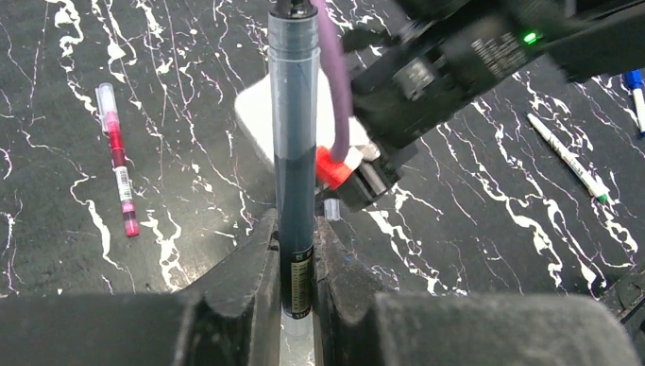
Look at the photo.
Q1. How far would I have to move to get from point 32,274 to point 88,189 in a straight line?
A: 8 centimeters B: 13 centimeters
A1. A: 8 centimeters

Q2. How far would I have to move to get from point 165,243 to point 226,32 in a straight line?
A: 7 centimeters B: 41 centimeters C: 23 centimeters D: 13 centimeters
A2. C: 23 centimeters

Q3. How far would I have to move to get from point 620,20 to point 594,66 in a straight line (cm)? A rough figure will do.
A3. 3 centimeters.

Q4. Is point 594,66 out past 10 centimeters from the camera?
A: No B: Yes
A4. B: Yes

Q5. How far does point 226,32 lie from the point of view of this shot?
A: 22 centimeters B: 43 centimeters
A5. B: 43 centimeters

Q6. Depth to point 88,189, please.
A: 19 centimeters B: 33 centimeters
A6. B: 33 centimeters

